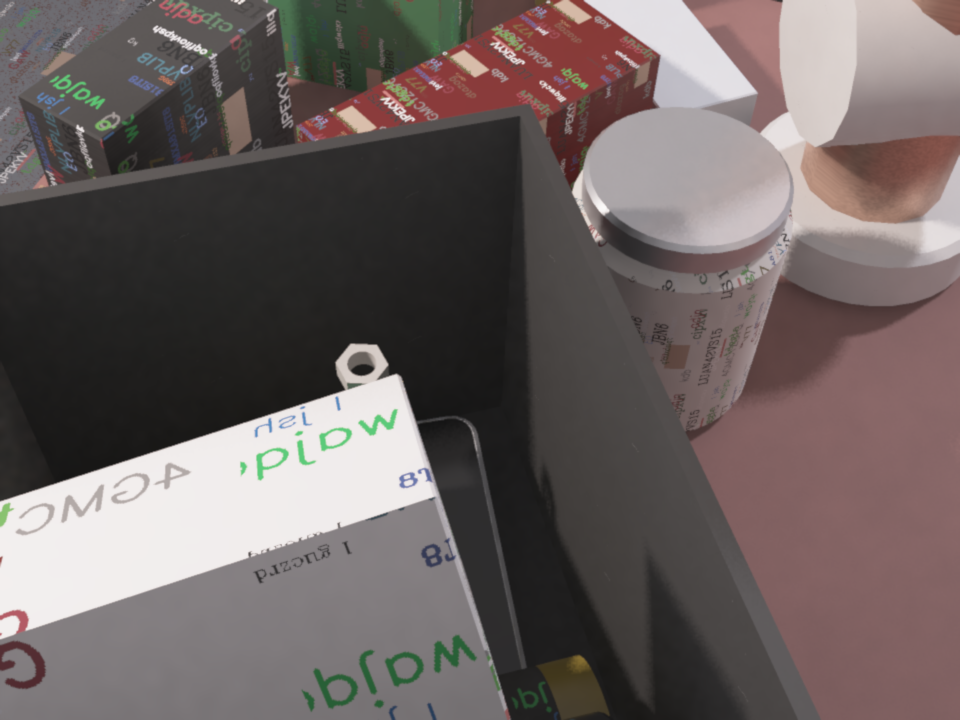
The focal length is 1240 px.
What's the camera depth reading for the jar at [691, 243]? Tell me briefly.
Approximately 0.456 metres.
Tell me the distance from the camera to the surface at [587, 515]. Answer in a sentence.
It's 0.444 metres away.
Depth reading at the surface at [731, 391]? Answer in a sentence.
I'd estimate 0.537 metres.
